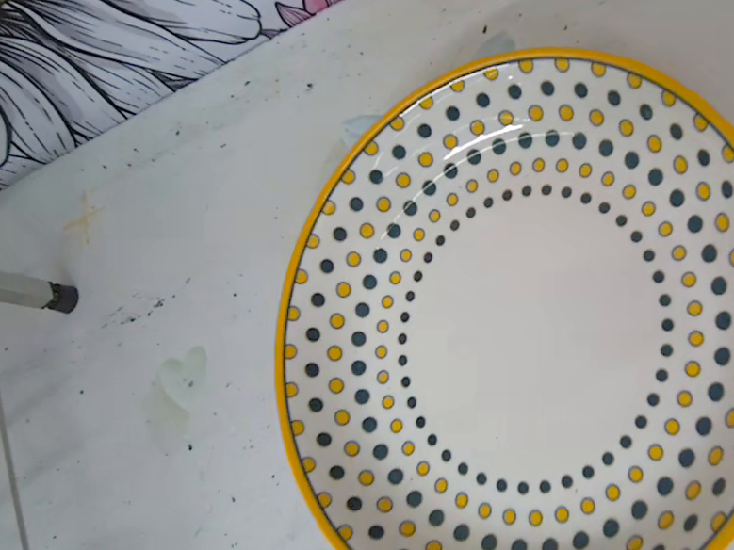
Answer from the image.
[request] Camera-wise, the point at (554, 40) or the point at (543, 85), which is closer?
[reply] the point at (543, 85)
[request] distance from camera to the point at (660, 97)?
[reply] 8.6 inches
[request] Determine whether the point at (422, 262) is positioned at a distance of less than 27 inches from the camera.
[reply] yes
